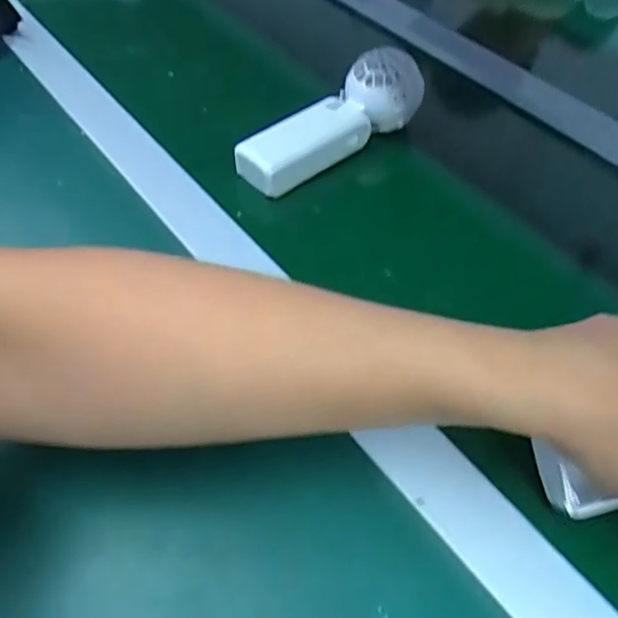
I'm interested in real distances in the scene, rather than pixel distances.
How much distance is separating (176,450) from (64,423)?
50mm

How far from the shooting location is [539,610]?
26.1 cm

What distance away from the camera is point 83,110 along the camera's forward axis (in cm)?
47.2

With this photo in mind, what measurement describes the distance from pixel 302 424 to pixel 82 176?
275mm

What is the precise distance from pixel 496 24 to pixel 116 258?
1.289 m

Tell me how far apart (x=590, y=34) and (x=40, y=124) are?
114.5 cm

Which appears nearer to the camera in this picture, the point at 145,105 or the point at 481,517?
the point at 481,517

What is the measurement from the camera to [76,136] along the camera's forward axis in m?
0.452

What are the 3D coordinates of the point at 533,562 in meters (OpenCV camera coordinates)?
(0.104, 0.117, 0.271)

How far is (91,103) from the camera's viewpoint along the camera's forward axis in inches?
18.49

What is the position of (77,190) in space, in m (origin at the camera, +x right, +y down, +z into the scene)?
(-0.168, -0.086, 0.424)

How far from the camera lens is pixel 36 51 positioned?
513mm

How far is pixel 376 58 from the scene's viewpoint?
1.574ft

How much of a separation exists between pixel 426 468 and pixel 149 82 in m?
0.618

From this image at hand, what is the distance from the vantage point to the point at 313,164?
1.464 feet

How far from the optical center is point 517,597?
264 mm

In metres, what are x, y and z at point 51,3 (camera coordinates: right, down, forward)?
(-0.296, -0.352, 0.674)

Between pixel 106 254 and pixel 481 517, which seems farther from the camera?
pixel 481 517

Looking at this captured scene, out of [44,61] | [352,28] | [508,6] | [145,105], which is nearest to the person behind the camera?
[44,61]

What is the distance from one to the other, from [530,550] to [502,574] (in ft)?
0.059

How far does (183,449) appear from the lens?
266mm

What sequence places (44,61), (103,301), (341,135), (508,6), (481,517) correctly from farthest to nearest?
(508,6) > (44,61) > (341,135) > (481,517) > (103,301)

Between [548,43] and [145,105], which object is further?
[548,43]
